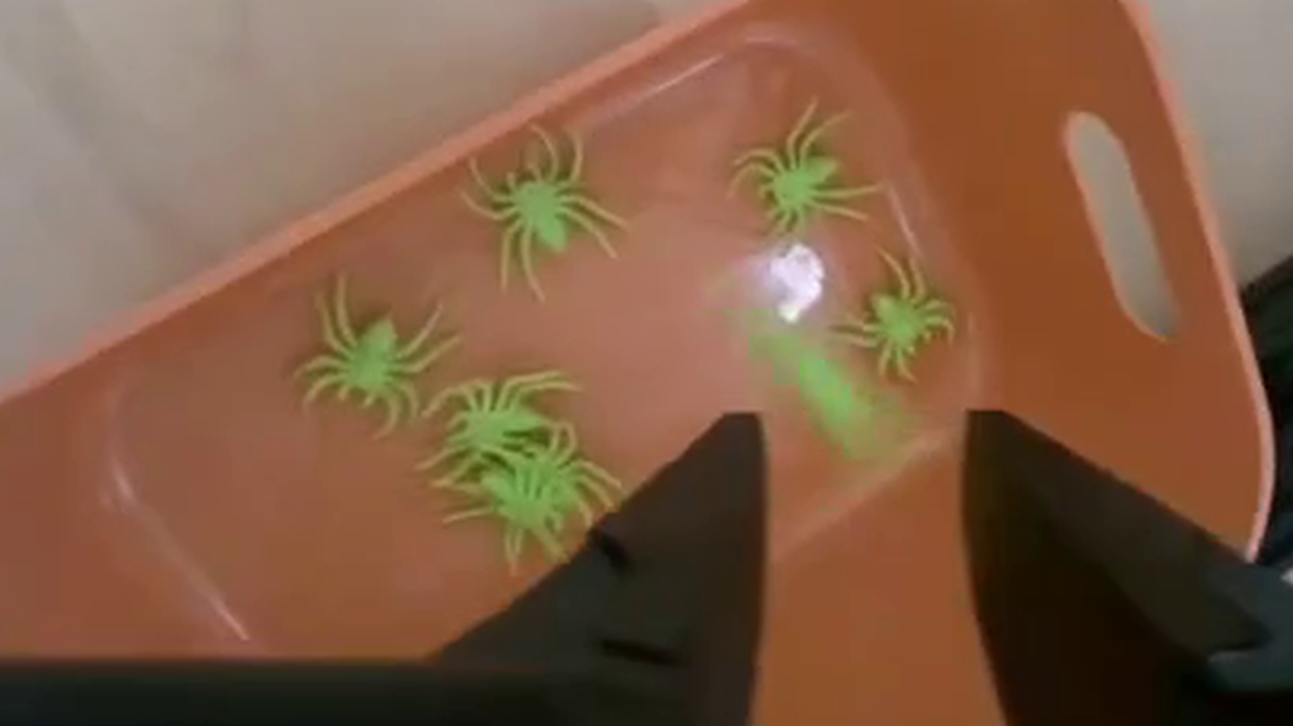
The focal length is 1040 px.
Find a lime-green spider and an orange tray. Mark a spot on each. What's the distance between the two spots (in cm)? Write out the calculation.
Lime-green spider: at (909, 320), depth ~ 26.1 cm
Orange tray: at (144, 511), depth ~ 22.3 cm
Difference across the image ~ 17.6 cm
Depth difference = 26.1 - 22.3 = 3.8 cm
Straight-line distance = sqrt(difference across the image**2 + depth difference**2) = sqrt(17.6**2 + 3.8**2) = 18.0 cm
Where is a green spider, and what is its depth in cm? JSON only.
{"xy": [539, 205], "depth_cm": 22.9}
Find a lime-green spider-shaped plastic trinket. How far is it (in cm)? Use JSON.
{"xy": [546, 488], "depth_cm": 24.6}
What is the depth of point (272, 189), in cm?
21.7
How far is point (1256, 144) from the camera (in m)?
0.287
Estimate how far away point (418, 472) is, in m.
0.237
